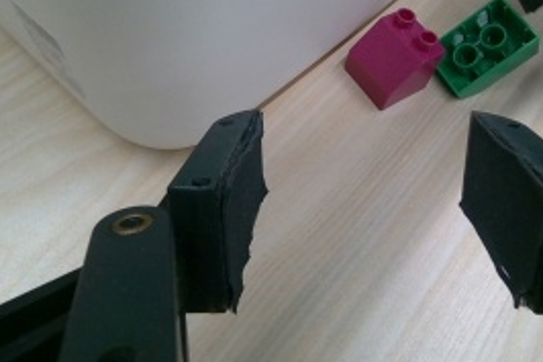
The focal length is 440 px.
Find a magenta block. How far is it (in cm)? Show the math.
Location: (397, 56)
Opposite edges: (364, 90), (425, 29)
Apparent span = sqrt((425 - 364)^2 + (90 - 29)^2) = 86 px
Real span ≈ 4.1 cm
Distance = focal length * real span / apparent span = 440 * 4.1 / 86 = 21.0 cm
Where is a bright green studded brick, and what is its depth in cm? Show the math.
Location: (492, 41)
Opposite edges: (441, 78), (523, 20)
Apparent span = sqrt((523 - 441)^2 + (78 - 20)^2) = 100 px
Real span ≈ 5.2 cm
Distance = focal length * real span / apparent span = 440 * 5.2 / 100 = 22.9 cm
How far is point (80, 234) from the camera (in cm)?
16.5
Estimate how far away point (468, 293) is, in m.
0.177
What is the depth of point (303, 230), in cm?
18.0
